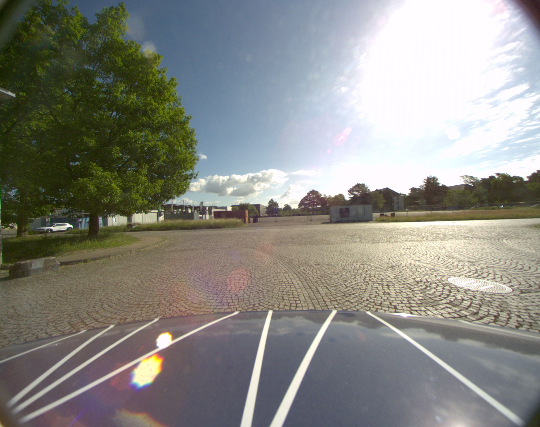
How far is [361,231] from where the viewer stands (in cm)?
1392

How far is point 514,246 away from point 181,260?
1244 cm

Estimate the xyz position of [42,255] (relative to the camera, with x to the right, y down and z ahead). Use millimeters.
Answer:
(-9114, 1583, 7572)

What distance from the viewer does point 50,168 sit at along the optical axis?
43.2 ft

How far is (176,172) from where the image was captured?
1250 cm

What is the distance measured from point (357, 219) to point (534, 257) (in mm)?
24732

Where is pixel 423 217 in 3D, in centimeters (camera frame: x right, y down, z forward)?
(2056, 23, 2552)

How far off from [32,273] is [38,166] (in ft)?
39.4

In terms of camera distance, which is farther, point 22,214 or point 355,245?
point 22,214

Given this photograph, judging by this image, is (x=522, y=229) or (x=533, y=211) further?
(x=533, y=211)

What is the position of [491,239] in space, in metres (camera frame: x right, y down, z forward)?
(10.00, 1.09, 8.60)

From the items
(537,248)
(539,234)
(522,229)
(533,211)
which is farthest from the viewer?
(533,211)

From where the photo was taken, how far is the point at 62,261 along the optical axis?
23.9 ft

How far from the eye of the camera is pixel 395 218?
87.0 ft

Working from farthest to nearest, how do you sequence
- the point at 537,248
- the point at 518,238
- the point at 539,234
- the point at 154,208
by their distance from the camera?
the point at 154,208, the point at 539,234, the point at 518,238, the point at 537,248

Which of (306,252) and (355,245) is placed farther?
(355,245)

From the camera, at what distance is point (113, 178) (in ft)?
29.1

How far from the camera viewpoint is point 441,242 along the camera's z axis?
8304 millimetres

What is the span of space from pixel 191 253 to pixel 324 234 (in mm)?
8706

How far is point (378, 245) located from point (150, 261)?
9.49 m

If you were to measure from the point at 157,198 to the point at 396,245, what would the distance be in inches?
562

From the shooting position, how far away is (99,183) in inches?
312

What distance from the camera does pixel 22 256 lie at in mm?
7388
